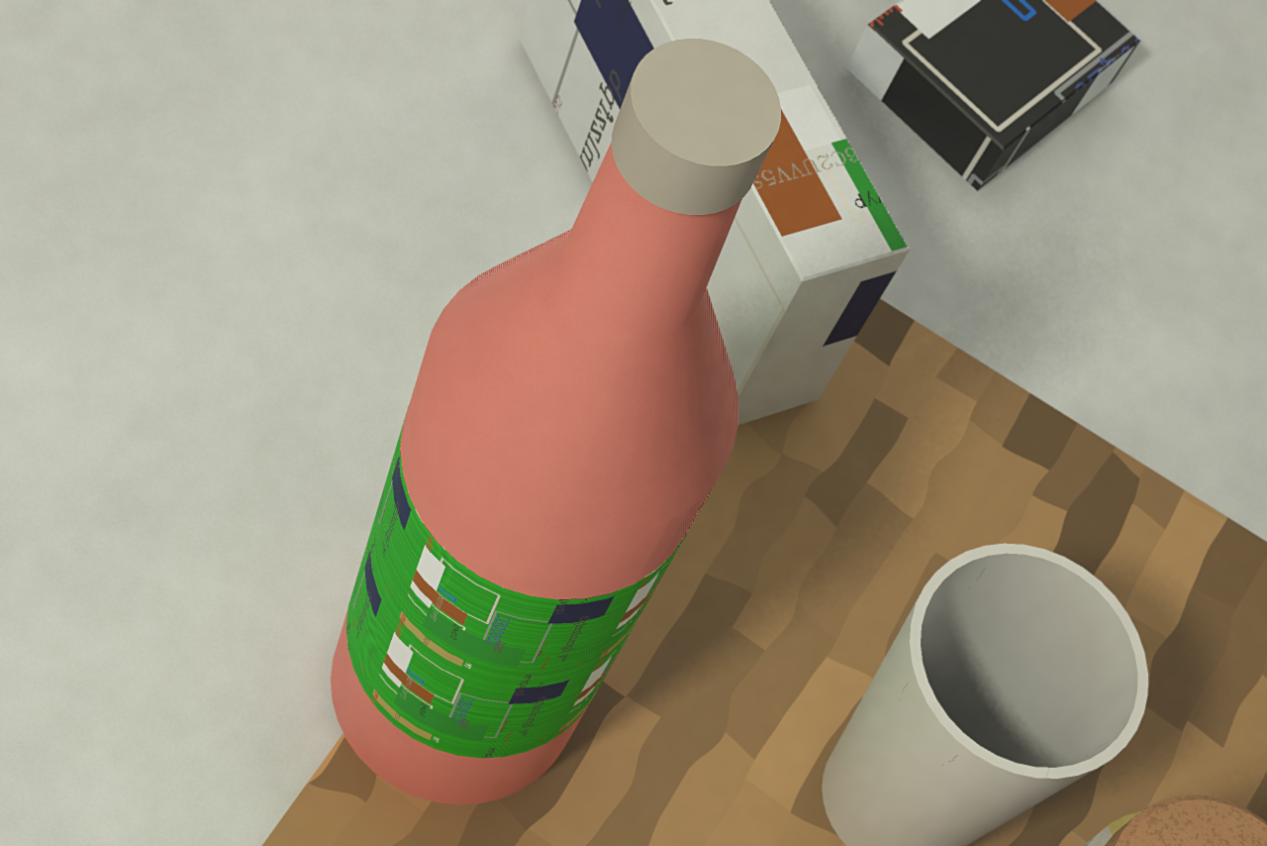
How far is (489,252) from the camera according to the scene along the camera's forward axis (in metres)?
0.78

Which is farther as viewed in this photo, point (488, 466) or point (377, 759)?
point (377, 759)

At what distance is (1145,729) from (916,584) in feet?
0.29

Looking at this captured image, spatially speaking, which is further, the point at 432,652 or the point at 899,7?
the point at 899,7

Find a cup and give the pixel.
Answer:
(1004, 686)

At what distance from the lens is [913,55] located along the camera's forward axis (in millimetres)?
831

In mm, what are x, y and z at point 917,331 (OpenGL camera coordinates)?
(98, 32, -806)

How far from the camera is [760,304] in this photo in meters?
0.71

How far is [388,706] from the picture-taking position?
0.65 m

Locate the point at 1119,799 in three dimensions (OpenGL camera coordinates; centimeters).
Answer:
(15.4, -12.0, -73.7)

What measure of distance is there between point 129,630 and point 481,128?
0.22m

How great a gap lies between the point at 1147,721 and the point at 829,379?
0.15 metres

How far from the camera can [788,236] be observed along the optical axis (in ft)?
2.27

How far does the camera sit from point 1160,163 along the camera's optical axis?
2.855 feet

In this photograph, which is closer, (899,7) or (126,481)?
(126,481)

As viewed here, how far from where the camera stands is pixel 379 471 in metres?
0.73

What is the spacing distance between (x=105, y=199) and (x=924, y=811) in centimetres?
33.0

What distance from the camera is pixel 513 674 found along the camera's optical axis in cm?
59.9
